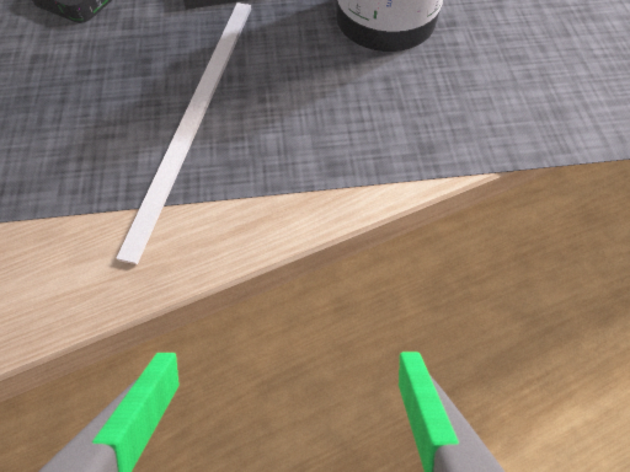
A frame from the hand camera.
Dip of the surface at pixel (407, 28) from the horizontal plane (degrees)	89
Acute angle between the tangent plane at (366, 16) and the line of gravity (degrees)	0
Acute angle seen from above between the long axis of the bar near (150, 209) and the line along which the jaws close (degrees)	77
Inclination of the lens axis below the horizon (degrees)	64
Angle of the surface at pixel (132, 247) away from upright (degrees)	89
